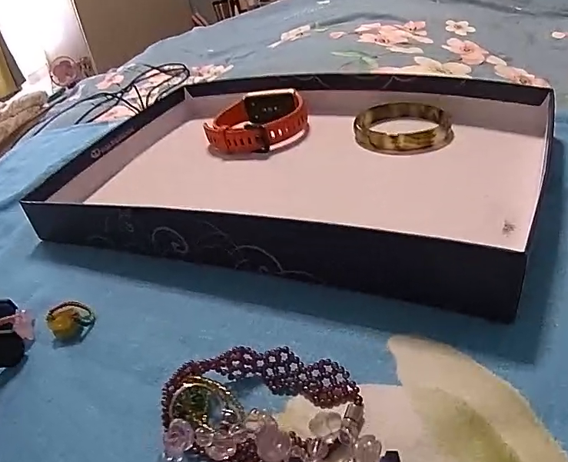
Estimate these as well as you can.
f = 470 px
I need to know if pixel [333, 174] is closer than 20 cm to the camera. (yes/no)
No
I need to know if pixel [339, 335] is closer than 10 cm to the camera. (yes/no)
No
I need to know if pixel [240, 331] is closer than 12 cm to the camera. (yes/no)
No
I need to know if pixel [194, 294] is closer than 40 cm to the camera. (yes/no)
Yes
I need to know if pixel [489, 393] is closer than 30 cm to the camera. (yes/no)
Yes
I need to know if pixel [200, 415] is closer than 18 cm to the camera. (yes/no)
Yes
